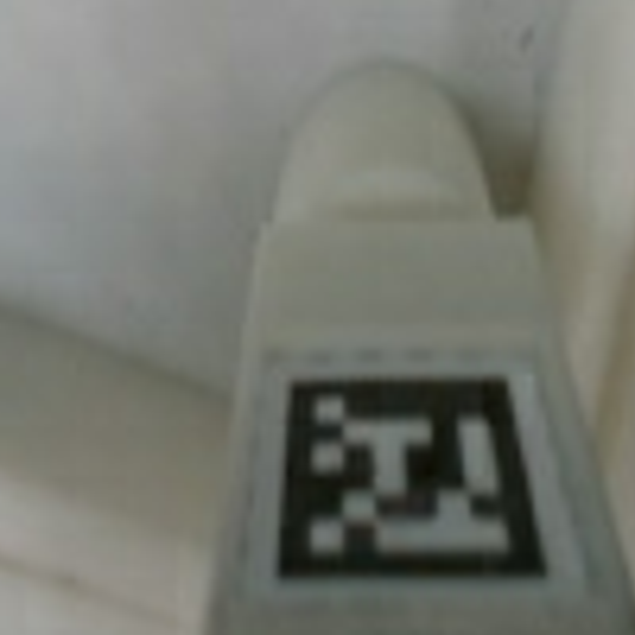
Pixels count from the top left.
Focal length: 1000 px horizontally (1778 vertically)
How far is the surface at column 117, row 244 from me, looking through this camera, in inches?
~6 inches.

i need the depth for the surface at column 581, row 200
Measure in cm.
~12 centimeters.

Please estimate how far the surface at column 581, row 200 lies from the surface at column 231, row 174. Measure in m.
~0.05 meters.

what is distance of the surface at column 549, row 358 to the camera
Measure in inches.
~4 inches.

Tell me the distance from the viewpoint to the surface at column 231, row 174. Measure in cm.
~15 centimeters.

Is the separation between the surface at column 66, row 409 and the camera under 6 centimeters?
No.

